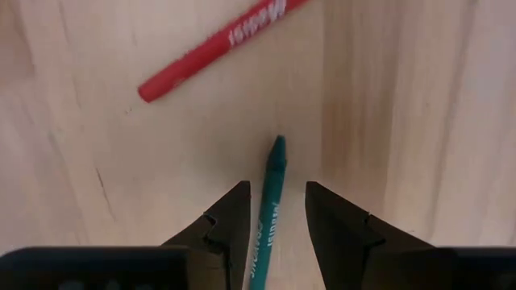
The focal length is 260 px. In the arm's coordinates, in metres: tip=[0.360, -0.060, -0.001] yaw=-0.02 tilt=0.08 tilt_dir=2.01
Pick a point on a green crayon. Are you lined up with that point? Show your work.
Green crayon: pixel (270, 204)
Going straight down, the gripper lands at: (281, 189)
Gap right in the image ≈ -0.004 m
Gap up in the image ≈ -0.007 m
Image right, in the arm's axes = (cos(yaw), sin(yaw)) = (cos(-0.02), sin(-0.02)) = (1.000, -0.020)
Image up, in the arm's axes = (-sin(yaw), cos(yaw)) = (0.020, 1.000)
Move = gap right × image right + gap up × image up = -0.004 × (1.000, -0.020) + (-0.007) × (0.020, 1.000) = (-0.004, -0.007) m
New position = tip + move = (0.360, -0.060) + (-0.004, -0.007) = (0.356, -0.067) m
Distance to move = √((-0.004)² + (-0.007)²) = 0.008 m
Lined up (within 0.02 m)? 0.008 < 0.02, so yes
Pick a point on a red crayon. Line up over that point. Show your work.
Red crayon: pixel (218, 49)
Going straight down, the gripper lands at: (281, 189)
Gap right in the image ≈ -0.024 m
Gap up in the image ≈ 0.056 m
Image right, in the arm's axes = (cos(yaw), sin(yaw)) = (cos(-0.02), sin(-0.02)) = (1.000, -0.020)
Image up, in the arm's axes = (-sin(yaw), cos(yaw)) = (0.020, 1.000)
Move = gap right × image right + gap up × image up = -0.024 × (1.000, -0.020) + 0.056 × (0.020, 1.000) = (-0.023, 0.056) m
New position = tip + move = (0.360, -0.060) + (-0.023, 0.056) = (0.337, -0.004) m
Distance to move = √((-0.023)² + 0.056²) = 0.061 m
Lined up before moving (within 0.02 m)? 0.061 ≥ 0.02, so no
